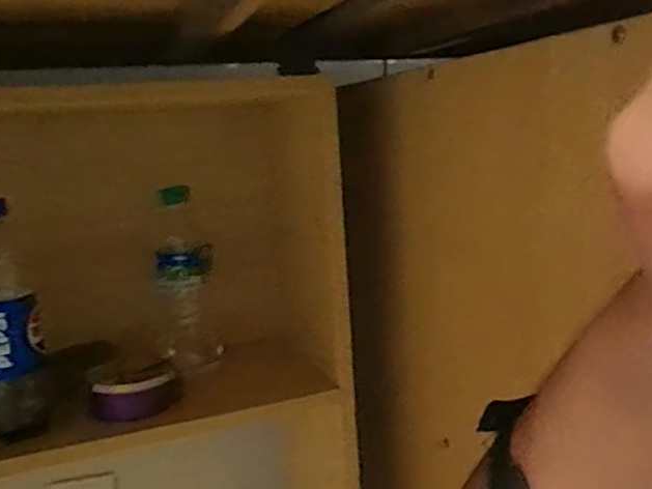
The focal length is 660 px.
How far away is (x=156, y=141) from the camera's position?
86.8 cm

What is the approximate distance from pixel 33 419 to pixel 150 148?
14.07 inches

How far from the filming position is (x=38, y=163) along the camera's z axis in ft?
2.690

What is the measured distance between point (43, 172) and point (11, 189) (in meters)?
0.040

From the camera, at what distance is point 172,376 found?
0.702 metres

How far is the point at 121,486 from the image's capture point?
38.34 inches

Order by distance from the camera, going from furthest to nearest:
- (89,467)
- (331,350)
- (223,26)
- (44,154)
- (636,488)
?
(89,467), (44,154), (331,350), (223,26), (636,488)

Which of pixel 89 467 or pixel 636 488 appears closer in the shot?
pixel 636 488

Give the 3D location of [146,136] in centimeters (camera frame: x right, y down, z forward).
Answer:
(-22.9, -13.8, 86.2)

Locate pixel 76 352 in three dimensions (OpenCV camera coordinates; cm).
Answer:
(-30.3, 13.2, 82.5)

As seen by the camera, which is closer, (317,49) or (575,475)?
(575,475)

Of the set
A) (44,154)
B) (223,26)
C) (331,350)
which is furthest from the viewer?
(44,154)

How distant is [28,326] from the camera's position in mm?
651

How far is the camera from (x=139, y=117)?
0.849 m

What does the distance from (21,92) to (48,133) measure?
0.208 meters

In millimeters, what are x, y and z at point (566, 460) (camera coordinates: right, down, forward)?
(87, 78, 235)

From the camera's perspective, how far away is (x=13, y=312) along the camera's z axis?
636 mm

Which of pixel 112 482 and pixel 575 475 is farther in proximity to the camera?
pixel 112 482

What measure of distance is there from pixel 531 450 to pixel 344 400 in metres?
0.495

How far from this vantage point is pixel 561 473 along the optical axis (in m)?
0.239

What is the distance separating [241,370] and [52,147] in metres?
0.379

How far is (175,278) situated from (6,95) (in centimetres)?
26.6

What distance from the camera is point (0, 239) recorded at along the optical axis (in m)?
0.834
